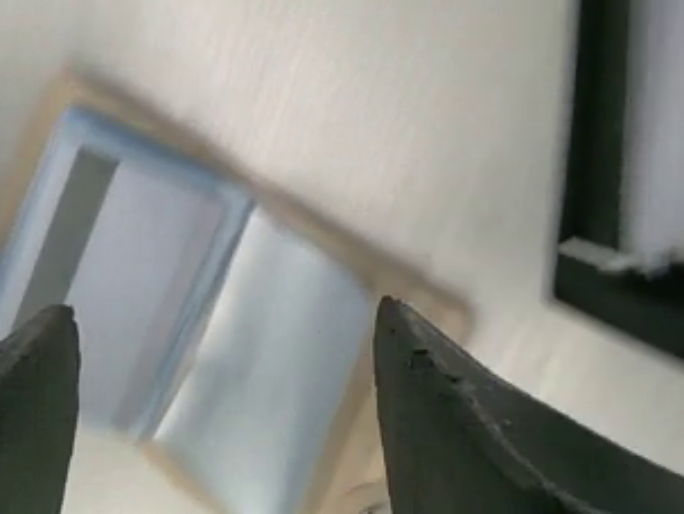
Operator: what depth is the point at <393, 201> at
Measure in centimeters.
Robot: 26.1
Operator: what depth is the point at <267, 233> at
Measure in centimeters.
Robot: 27.8
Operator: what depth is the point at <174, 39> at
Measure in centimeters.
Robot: 28.2
